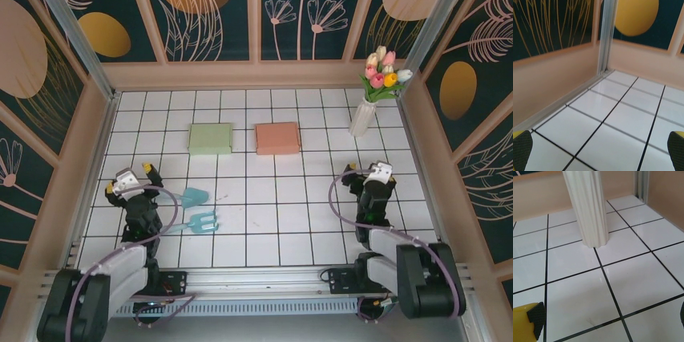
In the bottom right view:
How far the fingers are from the white ribbed vase @ (589, 206)? approx. 18.9 cm
